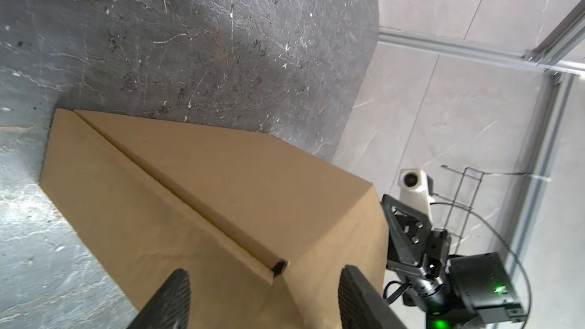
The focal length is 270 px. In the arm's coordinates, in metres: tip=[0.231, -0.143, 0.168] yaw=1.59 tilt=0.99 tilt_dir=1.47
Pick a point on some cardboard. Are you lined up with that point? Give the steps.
Cardboard: at (219, 202)
Spot straight below the gripper: (216, 254)
Error right in the image ≈ 0.016 m
Error up in the image ≈ 0.006 m
Image right, in the arm's axes = (cos(yaw), sin(yaw)) = (cos(1.59), sin(1.59)) = (-0.019, 1.000)
Image up, in the arm's axes = (-sin(yaw), cos(yaw)) = (-1.000, -0.019)
Move = error right × image right + error up × image up = 0.016 × (-0.019, 1.000) + 0.006 × (-1.000, -0.019) = (-0.006, 0.016) m
Target = tip + move = (0.231, -0.143) + (-0.006, 0.016) = (0.225, -0.127) m
Length of the move = √((-0.006)² + 0.016²) = 0.017 m
Lined up (within 0.02 m)? 0.017 < 0.02, so yes
